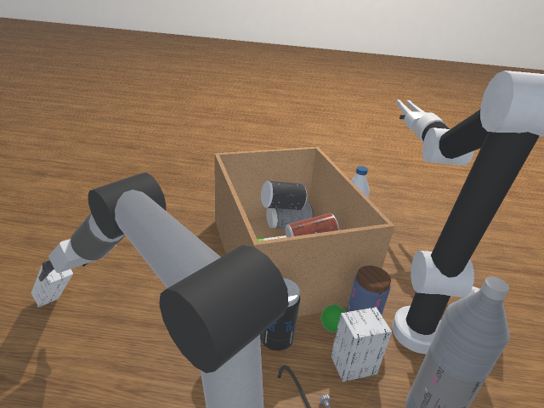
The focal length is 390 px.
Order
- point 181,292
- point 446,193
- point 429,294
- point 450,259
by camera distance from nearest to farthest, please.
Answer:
1. point 181,292
2. point 450,259
3. point 429,294
4. point 446,193

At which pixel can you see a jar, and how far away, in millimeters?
(370, 289), 761 millimeters

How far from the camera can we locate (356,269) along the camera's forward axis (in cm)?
82.8

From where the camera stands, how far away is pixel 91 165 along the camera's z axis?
137.8 centimetres

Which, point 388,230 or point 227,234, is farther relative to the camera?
point 227,234

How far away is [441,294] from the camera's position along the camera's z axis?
2.397ft

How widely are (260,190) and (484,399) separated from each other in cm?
71.3

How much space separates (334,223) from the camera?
0.938m

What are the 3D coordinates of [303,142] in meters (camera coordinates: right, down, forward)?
(0.140, -0.272, 1.697)

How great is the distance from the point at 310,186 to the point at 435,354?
653 mm

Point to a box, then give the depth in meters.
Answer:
(359, 343), 0.673 meters

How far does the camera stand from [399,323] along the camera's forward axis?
2.668ft

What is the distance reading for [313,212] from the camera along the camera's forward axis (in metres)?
1.119

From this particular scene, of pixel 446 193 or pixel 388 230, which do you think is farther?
pixel 446 193

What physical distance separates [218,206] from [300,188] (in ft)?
0.746

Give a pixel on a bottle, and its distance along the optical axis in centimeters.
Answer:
(462, 349), 54.8 centimeters

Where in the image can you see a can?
[283, 195]

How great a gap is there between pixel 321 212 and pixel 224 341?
83.9 cm

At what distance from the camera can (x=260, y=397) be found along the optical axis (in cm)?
38.2

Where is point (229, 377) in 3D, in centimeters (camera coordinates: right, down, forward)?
(-3.7, 15.4, 34.1)

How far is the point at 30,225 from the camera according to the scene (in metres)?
1.059
